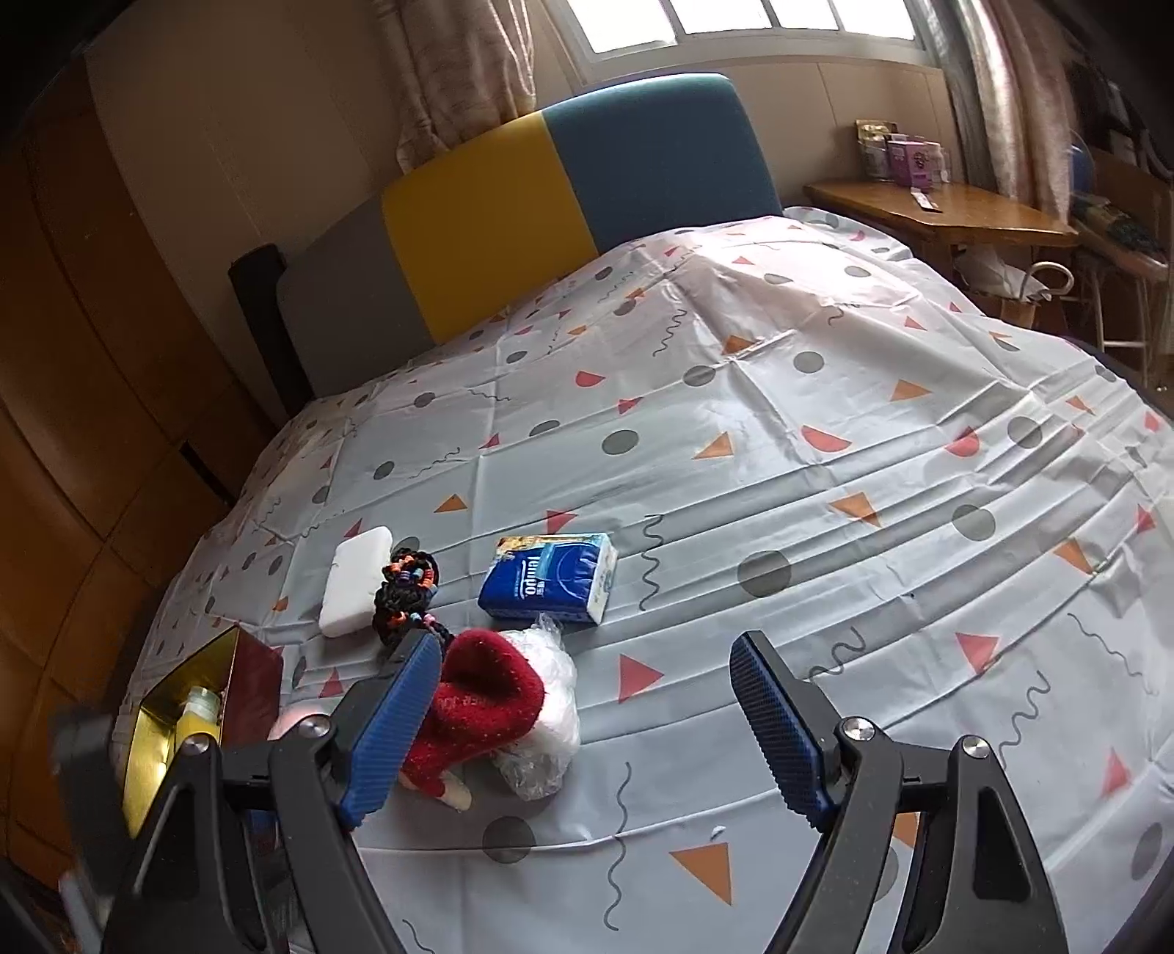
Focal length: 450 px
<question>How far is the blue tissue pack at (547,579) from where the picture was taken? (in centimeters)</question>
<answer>25.7 cm.</answer>
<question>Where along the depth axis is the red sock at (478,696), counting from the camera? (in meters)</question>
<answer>0.172 m.</answer>
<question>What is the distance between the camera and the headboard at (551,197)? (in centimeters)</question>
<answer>68.8 cm.</answer>
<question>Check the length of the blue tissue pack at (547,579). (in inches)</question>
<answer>3.0 in.</answer>
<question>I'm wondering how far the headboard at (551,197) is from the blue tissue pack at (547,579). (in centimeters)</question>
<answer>75.7 cm.</answer>
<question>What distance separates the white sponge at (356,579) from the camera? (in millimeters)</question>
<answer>324 mm.</answer>
